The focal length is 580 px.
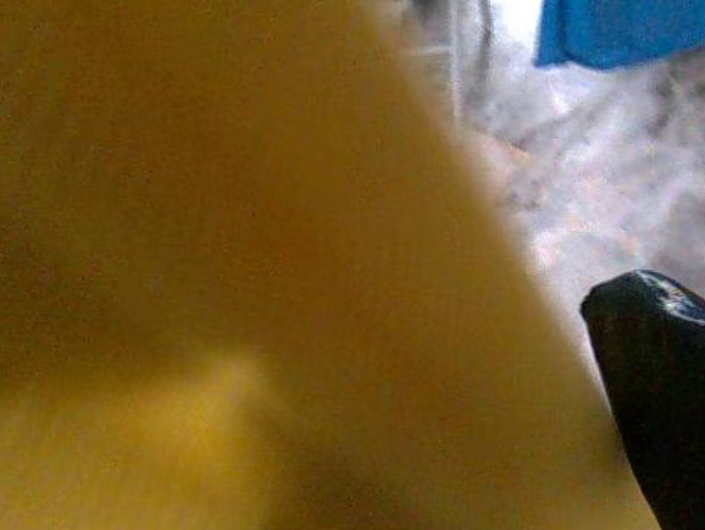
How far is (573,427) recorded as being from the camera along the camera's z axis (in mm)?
83

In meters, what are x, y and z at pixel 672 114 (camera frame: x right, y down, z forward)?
(0.551, -0.259, 1.006)

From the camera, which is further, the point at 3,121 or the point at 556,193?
the point at 556,193

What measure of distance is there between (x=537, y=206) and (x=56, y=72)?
3.233 ft

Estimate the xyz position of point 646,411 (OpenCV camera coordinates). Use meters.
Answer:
(0.039, 0.020, 0.078)

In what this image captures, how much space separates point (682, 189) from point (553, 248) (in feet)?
0.729

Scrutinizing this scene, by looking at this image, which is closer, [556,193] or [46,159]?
[46,159]

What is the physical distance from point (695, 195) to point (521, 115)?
0.338 m

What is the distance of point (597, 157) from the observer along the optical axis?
99.9 cm

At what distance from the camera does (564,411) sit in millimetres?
83

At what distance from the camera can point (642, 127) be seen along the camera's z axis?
3.309 ft

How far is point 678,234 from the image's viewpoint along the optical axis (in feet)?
2.890

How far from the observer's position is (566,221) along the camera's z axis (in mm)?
946

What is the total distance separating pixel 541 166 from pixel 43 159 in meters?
1.045

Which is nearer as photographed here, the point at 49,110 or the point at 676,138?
the point at 49,110

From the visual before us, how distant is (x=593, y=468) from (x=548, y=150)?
103.1 cm

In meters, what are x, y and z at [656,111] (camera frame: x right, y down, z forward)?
(0.530, -0.266, 1.018)

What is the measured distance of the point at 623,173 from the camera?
967 millimetres

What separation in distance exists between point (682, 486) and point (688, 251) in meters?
0.914

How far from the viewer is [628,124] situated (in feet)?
3.346

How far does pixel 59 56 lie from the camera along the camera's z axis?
5.4 cm
